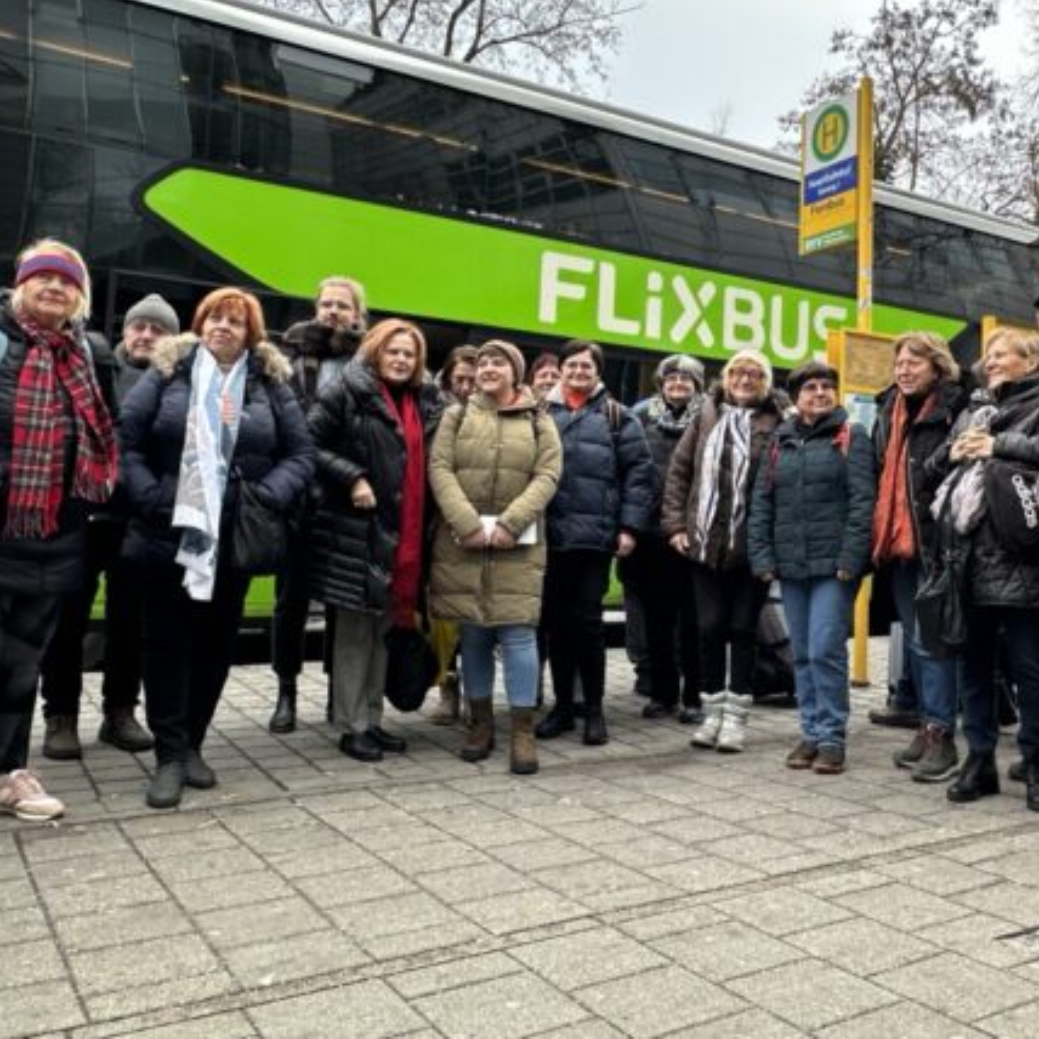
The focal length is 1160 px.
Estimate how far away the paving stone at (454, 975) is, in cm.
277.5
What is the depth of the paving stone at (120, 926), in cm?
306.4
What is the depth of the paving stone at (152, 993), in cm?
263.9
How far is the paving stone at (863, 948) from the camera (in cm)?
300.6
